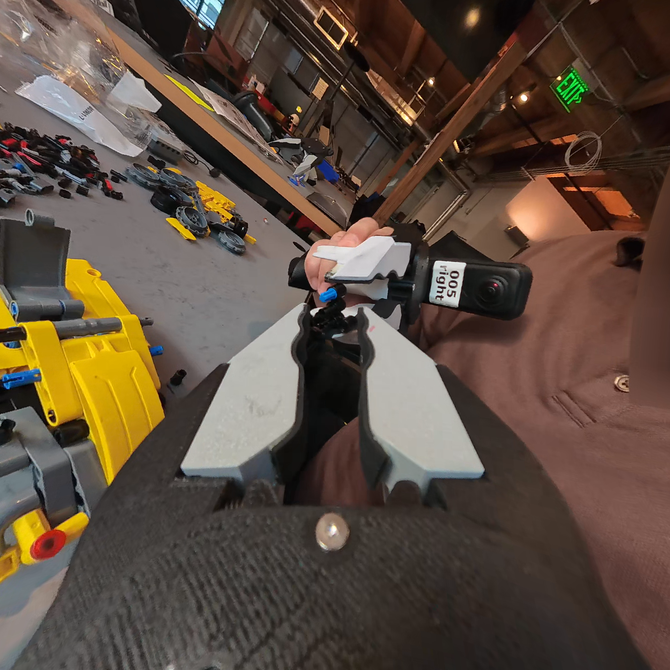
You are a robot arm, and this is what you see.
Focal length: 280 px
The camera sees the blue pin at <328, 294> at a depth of 0.14 m.
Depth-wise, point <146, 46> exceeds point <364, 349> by 0.58 m.
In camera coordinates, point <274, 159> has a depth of 0.76 m.
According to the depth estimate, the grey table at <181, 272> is 0.28 m from the camera.
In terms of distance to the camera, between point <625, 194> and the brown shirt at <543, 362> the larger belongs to point <625, 194>.
